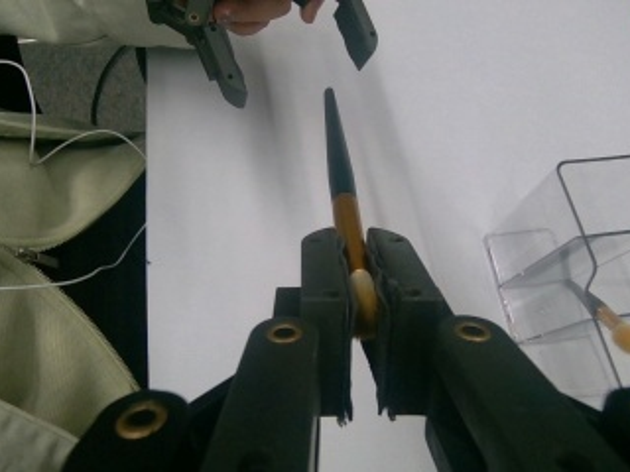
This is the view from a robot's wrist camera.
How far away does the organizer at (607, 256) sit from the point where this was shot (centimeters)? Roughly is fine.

27 cm

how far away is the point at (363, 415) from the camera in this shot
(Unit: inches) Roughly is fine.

11 in

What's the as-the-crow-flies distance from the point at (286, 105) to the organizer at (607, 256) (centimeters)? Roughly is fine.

26 cm

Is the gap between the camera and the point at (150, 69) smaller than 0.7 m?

yes

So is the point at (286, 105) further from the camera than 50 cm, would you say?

no

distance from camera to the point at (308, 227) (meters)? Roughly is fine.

0.33 m

